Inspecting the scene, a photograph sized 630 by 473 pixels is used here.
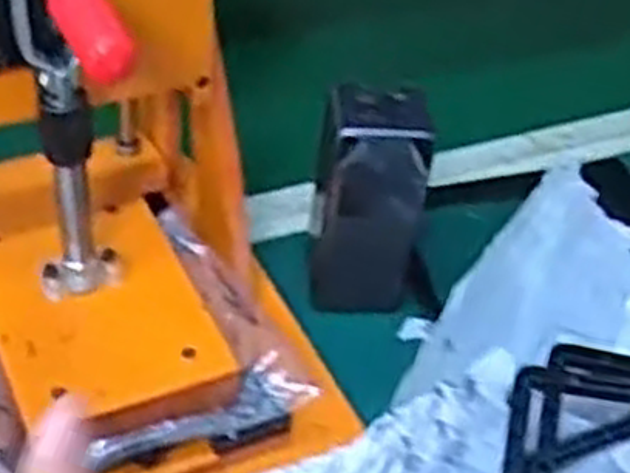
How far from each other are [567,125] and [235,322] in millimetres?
351

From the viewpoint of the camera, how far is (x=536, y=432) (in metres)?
0.533

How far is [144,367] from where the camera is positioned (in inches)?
20.91

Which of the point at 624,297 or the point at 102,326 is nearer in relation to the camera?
the point at 102,326

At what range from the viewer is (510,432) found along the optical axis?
0.543 meters

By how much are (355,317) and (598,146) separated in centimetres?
24.4

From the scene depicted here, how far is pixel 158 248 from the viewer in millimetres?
587

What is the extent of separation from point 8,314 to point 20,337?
0.056 feet

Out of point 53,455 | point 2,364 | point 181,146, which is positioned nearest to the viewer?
point 53,455

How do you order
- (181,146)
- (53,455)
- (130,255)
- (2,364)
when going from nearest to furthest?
(53,455), (2,364), (130,255), (181,146)

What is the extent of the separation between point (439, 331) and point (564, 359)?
83mm

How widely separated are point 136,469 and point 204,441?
0.035 m

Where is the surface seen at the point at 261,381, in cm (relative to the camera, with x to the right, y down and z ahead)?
(-2.6, 7.1, 54.2)

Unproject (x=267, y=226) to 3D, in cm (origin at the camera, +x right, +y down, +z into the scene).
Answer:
(-2.9, -0.6, 68.5)

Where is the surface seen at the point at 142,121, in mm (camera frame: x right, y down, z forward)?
(-100, -67, 648)

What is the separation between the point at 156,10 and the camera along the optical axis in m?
0.524

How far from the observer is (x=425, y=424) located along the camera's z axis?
1.823 feet

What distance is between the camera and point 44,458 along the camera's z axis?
29.9 centimetres

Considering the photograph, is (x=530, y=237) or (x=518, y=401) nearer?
(x=518, y=401)

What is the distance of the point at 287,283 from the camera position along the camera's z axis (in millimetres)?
672

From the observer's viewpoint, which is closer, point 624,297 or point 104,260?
point 104,260

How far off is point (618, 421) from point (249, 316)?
193 mm

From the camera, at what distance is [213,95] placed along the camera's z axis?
577mm
